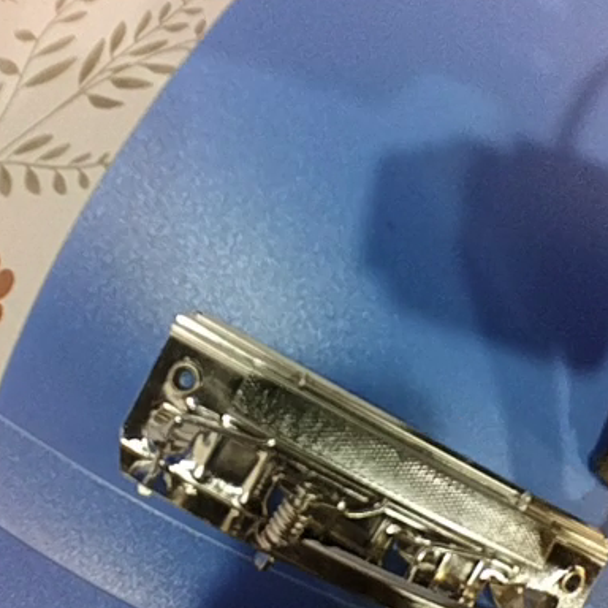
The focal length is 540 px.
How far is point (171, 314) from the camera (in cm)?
9.7
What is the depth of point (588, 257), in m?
0.115
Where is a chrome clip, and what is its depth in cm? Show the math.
Location: (301, 471)
Edges: (333, 581), (416, 432)
Apparent size = √((416 − 333)² + (581 − 432)²) = 171 px
Physical size ≈ 3.1 cm
Distance from the camera = focal length × physical size ÷ apparent size = 540 × 3.1 ÷ 171 = 9.8 cm
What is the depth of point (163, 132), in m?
0.101
